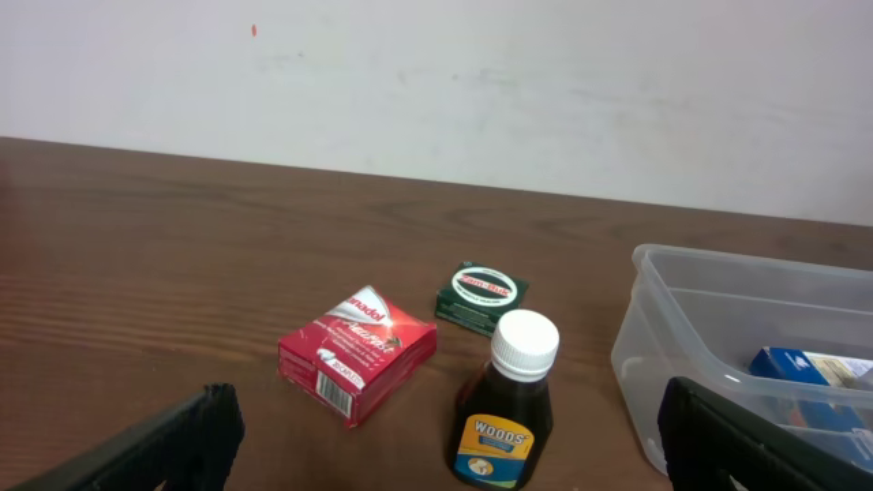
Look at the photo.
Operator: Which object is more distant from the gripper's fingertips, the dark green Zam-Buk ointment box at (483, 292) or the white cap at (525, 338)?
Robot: dark green Zam-Buk ointment box
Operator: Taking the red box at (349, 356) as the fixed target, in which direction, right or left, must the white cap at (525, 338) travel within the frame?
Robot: left
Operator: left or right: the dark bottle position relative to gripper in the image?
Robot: right
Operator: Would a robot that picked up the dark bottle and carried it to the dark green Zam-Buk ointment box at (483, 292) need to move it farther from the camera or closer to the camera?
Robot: farther
